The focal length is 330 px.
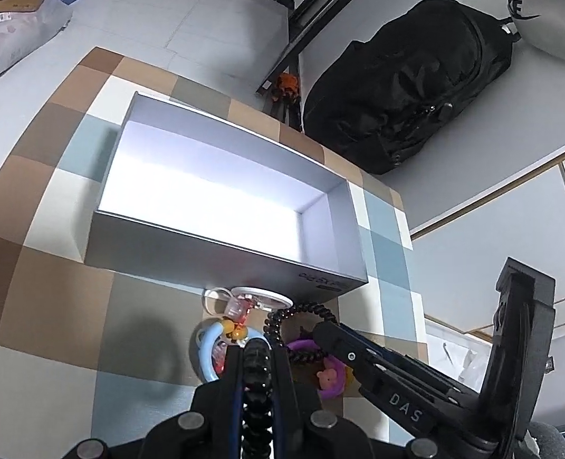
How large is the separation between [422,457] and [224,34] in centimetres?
157.6

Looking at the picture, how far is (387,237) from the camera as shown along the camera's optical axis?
0.390 metres

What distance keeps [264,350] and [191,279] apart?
10.4 centimetres

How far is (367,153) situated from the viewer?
575 millimetres

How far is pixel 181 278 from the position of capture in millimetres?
195

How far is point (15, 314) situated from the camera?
130mm

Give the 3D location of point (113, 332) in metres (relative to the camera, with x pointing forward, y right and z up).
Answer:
(0.163, -0.098, -0.057)

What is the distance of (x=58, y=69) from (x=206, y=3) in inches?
39.85

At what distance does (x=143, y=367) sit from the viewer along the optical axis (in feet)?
0.537

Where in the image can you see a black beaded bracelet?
(257, 415)

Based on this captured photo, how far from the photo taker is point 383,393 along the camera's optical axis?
14.3 centimetres

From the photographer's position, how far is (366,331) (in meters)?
0.293

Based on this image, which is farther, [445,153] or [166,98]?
[445,153]

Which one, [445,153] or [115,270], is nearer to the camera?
[115,270]

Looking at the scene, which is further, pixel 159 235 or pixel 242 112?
pixel 242 112

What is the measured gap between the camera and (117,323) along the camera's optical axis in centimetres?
16.7

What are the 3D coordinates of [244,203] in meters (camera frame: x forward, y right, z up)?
(0.271, -0.031, 0.022)

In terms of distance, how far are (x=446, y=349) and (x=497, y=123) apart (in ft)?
3.337
